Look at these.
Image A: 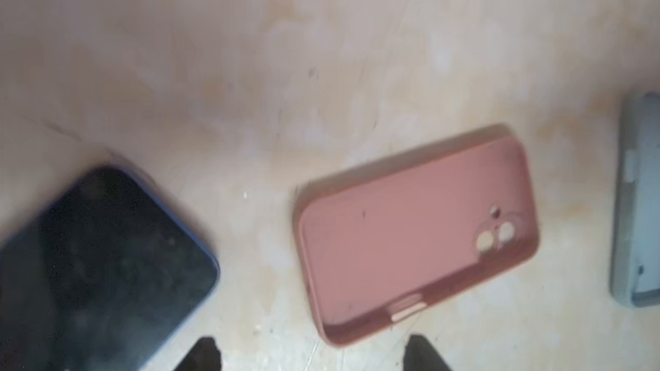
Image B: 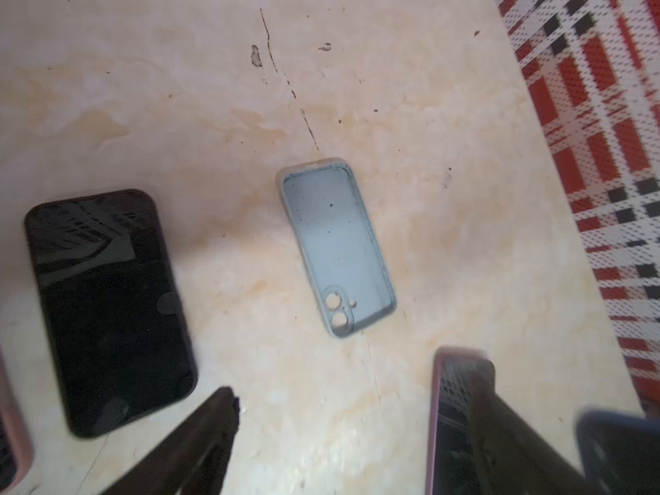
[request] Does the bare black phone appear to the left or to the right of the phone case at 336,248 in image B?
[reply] Left
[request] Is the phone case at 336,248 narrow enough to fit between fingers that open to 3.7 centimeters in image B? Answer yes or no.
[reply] No
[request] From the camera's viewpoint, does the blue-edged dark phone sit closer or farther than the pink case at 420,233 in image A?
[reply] Closer
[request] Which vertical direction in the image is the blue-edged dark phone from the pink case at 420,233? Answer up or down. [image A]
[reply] Down
